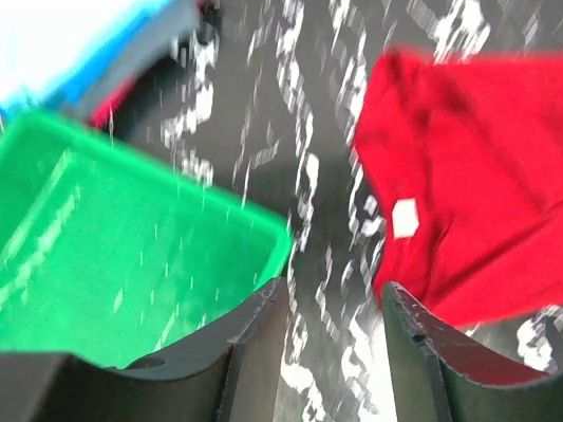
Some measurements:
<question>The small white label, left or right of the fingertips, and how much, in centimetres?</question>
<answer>right by 6</answer>
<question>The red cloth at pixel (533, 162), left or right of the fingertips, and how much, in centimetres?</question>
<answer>right by 19</answer>
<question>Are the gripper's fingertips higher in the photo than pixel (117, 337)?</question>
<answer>yes</answer>
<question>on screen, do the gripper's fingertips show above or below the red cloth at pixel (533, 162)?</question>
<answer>below</answer>
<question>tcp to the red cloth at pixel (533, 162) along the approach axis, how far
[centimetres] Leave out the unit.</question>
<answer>23</answer>
